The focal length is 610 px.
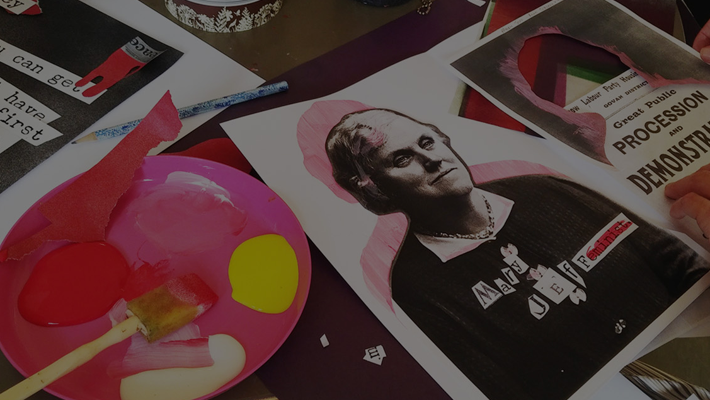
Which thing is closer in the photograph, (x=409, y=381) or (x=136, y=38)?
(x=409, y=381)

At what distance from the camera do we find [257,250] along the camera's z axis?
1.53 feet

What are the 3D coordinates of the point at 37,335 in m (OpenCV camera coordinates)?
(-0.21, 0.09, 0.41)

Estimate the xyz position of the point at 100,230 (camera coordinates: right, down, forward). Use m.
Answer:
(-0.19, 0.02, 0.46)

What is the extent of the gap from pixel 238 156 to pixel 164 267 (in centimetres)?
12

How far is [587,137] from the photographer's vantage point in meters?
0.58

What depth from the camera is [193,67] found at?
0.61 m

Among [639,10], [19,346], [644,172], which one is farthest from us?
[639,10]

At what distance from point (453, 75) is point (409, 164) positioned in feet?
0.45

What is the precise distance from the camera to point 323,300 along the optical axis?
0.46 m

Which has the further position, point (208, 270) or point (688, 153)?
point (688, 153)

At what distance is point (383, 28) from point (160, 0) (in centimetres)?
24

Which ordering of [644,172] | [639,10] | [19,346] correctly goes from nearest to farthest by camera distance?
[19,346], [644,172], [639,10]

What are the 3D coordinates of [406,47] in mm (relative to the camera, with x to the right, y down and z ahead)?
(55, -162, 652)

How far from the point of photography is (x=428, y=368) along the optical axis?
43 cm

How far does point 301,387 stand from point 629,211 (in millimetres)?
322

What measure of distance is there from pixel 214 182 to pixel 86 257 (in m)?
0.11

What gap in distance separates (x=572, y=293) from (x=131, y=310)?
0.32 metres

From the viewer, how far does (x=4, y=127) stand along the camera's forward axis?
54 cm

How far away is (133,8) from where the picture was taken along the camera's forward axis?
0.67m

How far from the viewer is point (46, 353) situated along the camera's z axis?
407 millimetres

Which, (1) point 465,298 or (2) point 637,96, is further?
(2) point 637,96

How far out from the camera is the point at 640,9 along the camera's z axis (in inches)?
28.2
